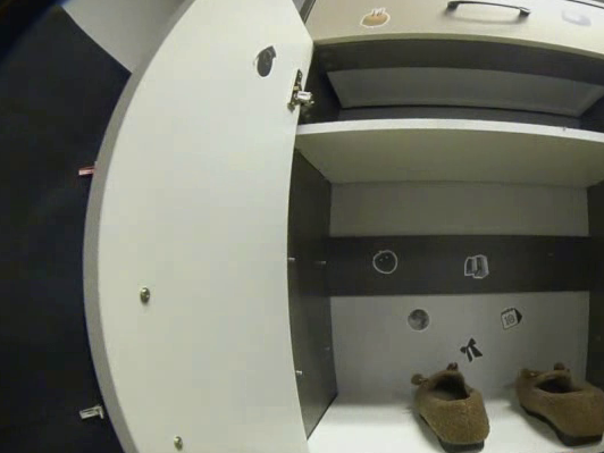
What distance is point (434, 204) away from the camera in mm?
653

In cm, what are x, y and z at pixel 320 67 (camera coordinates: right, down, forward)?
(0.1, -29.1, 54.7)

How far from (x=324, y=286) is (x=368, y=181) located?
0.791 feet

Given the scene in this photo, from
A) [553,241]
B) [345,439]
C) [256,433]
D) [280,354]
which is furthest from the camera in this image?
[553,241]

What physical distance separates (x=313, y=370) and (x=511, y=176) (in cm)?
51.1

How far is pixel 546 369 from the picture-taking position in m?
0.520

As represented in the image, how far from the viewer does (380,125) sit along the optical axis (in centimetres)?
46.2

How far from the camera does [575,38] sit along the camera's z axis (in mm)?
366

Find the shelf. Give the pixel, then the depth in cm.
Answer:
[374,438], 41.9 cm

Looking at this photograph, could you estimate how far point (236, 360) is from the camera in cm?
28.5

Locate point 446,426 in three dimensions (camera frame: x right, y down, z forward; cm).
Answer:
(16.1, 28.2, 36.0)

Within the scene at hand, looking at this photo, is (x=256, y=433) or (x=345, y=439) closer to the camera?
(x=256, y=433)

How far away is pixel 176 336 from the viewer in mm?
218

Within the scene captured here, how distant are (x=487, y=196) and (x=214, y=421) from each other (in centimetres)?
62.3

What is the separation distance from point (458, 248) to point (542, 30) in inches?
18.39

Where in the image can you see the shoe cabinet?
(476, 5)

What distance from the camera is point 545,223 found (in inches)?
22.83

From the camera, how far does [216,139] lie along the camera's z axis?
0.919 ft

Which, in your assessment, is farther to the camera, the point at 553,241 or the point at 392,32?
the point at 553,241
